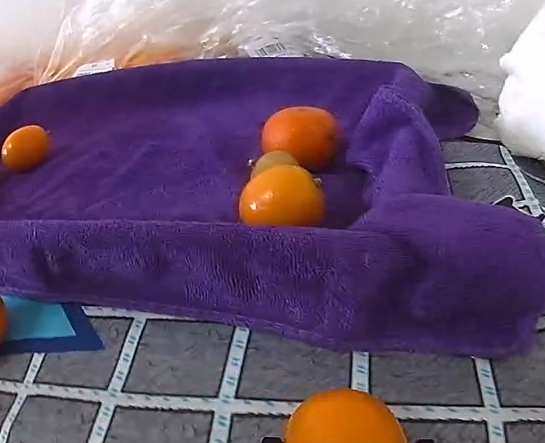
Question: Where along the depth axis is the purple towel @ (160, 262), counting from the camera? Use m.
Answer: Around 0.161 m.

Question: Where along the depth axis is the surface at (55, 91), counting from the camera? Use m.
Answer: Around 0.355 m.

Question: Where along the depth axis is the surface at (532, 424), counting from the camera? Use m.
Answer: Around 0.114 m.

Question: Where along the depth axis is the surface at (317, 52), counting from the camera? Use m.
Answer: Around 0.340 m.

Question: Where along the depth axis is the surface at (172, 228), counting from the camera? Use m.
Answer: Around 0.157 m.

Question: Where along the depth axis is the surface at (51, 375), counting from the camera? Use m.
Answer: Around 0.155 m.

